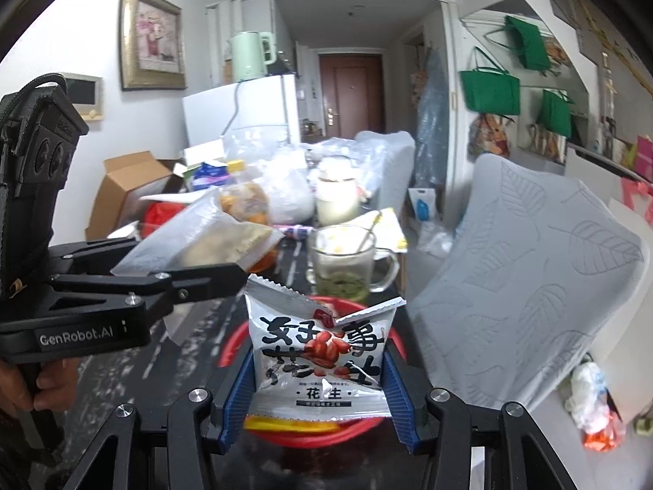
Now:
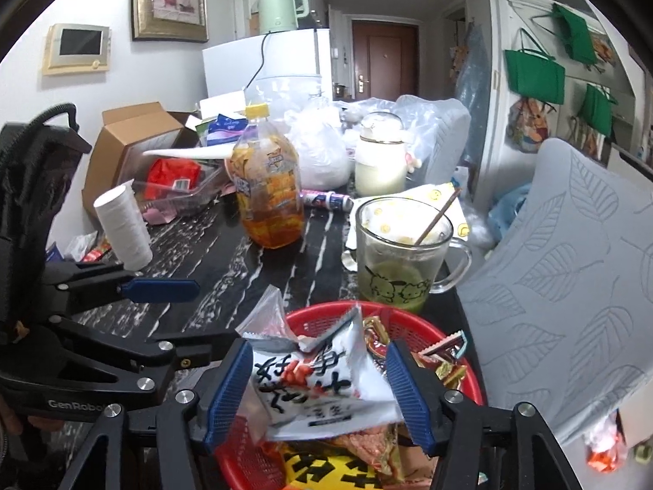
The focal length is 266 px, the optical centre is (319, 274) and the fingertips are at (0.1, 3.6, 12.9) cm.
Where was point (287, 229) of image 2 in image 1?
[264, 257]
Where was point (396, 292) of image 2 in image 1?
[340, 289]
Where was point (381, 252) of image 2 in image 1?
[327, 263]
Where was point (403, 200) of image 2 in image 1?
[347, 226]
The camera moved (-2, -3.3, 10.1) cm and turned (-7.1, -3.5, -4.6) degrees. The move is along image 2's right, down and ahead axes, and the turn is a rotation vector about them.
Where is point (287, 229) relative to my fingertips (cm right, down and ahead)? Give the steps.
In image 1: (264, 257)
Lens distortion: too large to triangulate
Estimated depth ~ 35.7 cm
Right of the camera = (x - centre x) * depth / focal length = (287 - 319) * 35.7 / 266 = -4.3 cm
Down from the camera = (y - centre y) * depth / focal length = (229 - 274) * 35.7 / 266 = -6.0 cm
Offset = (right, down, depth) - fingertips = (-4.3, -6.0, 35.7) - (0.1, 3.6, 12.9) = (-4.4, -9.6, 22.8) cm
Is that point where the fingertips would close? no
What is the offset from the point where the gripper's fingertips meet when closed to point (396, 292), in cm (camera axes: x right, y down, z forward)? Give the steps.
In image 1: (340, 289)
Lens distortion: too large to triangulate
Estimated depth ~ 21.7 cm
Right of the camera ~ 6.5 cm
Down from the camera ~ 1.6 cm
Offset = (right, down, depth) - fingertips = (6.5, 1.6, 21.7) - (0.1, 3.6, 12.9) = (6.4, -2.0, 8.8) cm
Is that point where the fingertips would close? no
